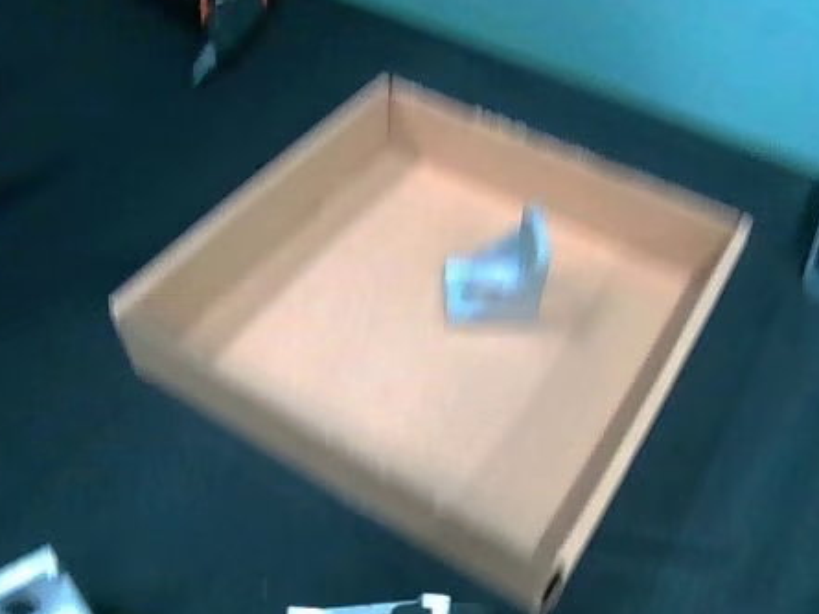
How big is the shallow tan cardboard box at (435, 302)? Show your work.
Actual size ≈ 20.4 cm
Edge pixels: (236, 192), (649, 421)
Apparent size = √((649 - 236)² + (421 - 192)²) = 472 px
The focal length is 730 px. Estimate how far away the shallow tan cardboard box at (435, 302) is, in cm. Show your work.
Depth = focal length · actual size / apparent size = 730 · 20.4 / 472 = 31.6 cm
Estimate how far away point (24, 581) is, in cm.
21.9
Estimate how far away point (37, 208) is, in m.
0.38
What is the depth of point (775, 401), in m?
0.32
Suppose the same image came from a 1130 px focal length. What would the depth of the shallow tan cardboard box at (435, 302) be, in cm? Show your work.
Depth = focal length · actual size / apparent size = 1130 · 20.4 / 472 = 48.8 cm
